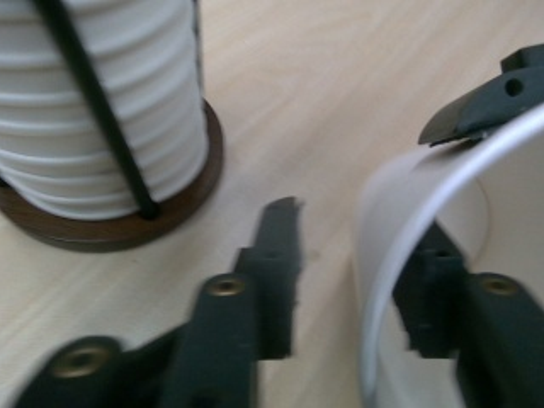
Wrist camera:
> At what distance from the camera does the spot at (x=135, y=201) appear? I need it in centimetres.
About 15.5 centimetres from the camera.
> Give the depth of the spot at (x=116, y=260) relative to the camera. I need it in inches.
6.6 inches, roughly.
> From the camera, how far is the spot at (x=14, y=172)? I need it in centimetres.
I'd estimate 14.0 centimetres.
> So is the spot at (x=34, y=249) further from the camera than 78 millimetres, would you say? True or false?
true
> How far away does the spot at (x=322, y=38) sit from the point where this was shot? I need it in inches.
10.5 inches, roughly.
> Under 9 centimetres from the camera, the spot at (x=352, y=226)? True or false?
false
